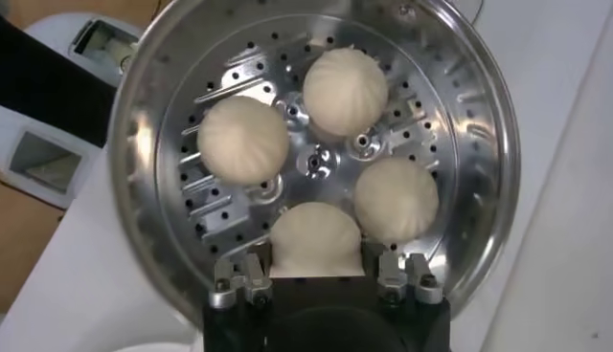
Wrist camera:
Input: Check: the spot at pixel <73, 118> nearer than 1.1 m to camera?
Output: Yes
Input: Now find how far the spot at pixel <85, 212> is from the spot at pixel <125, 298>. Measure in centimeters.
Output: Approximately 12.4 cm
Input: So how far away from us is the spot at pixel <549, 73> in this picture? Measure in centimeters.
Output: Approximately 50.3 cm
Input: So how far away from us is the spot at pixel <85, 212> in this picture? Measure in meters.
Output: Approximately 0.409 m
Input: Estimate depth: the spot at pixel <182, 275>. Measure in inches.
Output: Approximately 9.5 in
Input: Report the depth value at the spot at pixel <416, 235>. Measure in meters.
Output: Approximately 0.254 m
